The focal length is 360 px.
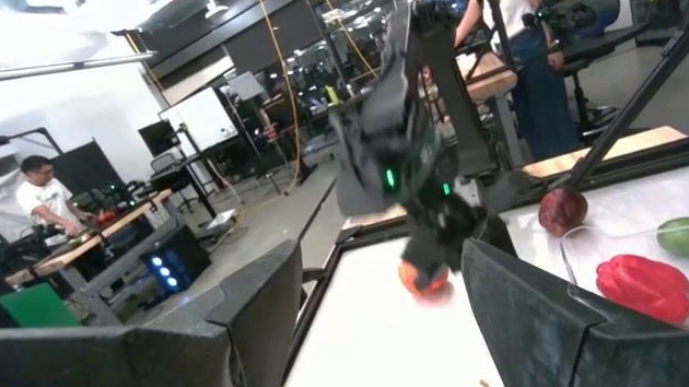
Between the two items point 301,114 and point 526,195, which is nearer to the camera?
point 526,195

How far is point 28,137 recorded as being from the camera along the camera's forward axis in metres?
3.304

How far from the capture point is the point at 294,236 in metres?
3.230

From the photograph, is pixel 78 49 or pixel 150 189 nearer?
pixel 150 189

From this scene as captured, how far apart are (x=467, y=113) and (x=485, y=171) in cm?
12.7

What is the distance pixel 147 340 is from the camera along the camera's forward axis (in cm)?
3.8

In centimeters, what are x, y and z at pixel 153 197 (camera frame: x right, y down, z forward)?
(-182.5, 3.6, 339.2)

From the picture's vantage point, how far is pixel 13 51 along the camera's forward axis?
3.664 metres

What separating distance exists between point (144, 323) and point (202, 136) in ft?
7.882

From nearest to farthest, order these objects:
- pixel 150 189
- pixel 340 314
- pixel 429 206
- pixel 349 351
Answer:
pixel 429 206 < pixel 349 351 < pixel 340 314 < pixel 150 189

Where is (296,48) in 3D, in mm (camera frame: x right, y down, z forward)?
(-613, -1869, 4574)

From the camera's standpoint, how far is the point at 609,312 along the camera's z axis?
0.062 metres

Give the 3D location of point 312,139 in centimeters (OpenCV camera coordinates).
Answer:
(-44.7, -75.2, 493.8)

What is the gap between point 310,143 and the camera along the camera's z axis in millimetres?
4950

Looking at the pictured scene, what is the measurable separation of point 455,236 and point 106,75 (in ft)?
17.621

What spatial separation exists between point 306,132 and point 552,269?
4545mm

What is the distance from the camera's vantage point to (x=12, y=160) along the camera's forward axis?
10.369ft

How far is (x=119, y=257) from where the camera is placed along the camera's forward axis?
3.070 m

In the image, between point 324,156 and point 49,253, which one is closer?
point 49,253

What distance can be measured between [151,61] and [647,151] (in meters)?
5.715

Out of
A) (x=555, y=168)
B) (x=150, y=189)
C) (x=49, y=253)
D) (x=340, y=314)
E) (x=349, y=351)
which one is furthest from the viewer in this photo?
(x=150, y=189)

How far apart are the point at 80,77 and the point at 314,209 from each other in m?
3.234

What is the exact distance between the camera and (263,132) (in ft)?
14.766
